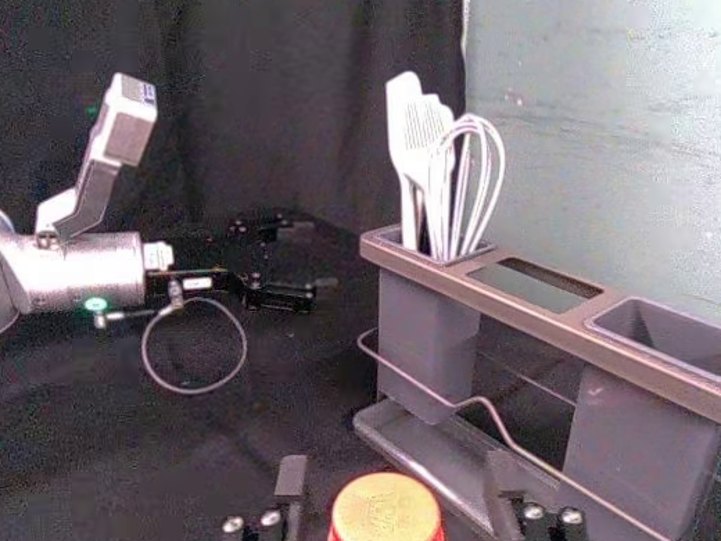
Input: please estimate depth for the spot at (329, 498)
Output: 37.4 cm
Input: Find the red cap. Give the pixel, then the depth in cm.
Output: (386, 529), 13.7 cm
